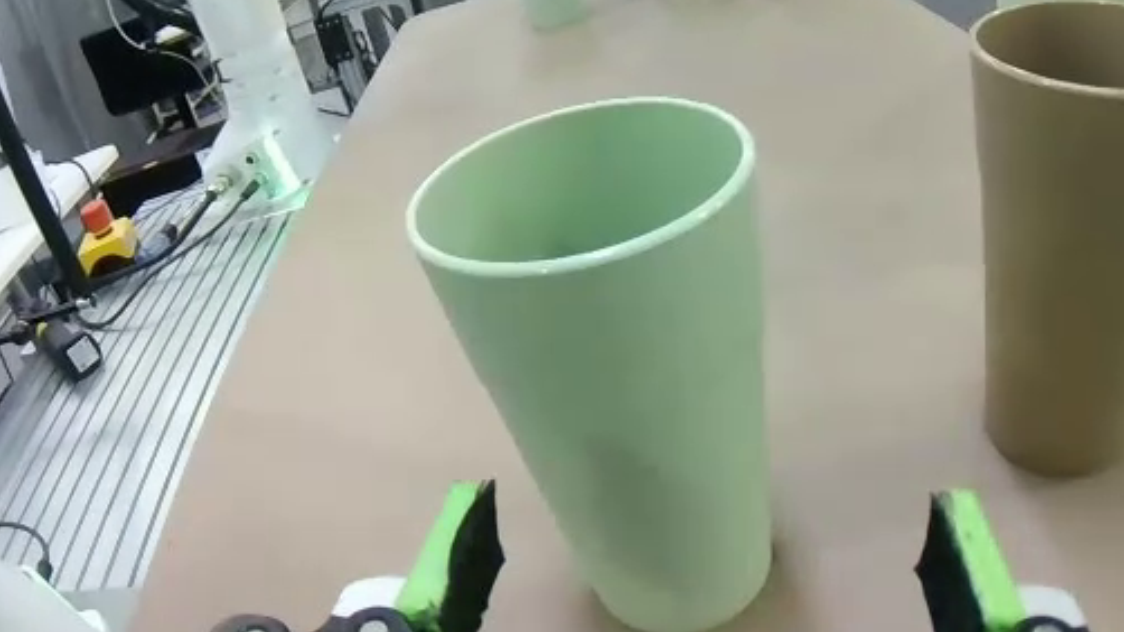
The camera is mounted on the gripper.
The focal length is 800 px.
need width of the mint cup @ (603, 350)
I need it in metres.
0.074 m
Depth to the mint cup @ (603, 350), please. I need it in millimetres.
175 mm
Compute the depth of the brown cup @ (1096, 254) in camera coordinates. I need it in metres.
0.214 m
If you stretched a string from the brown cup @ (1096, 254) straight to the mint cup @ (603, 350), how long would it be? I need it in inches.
5.9 in
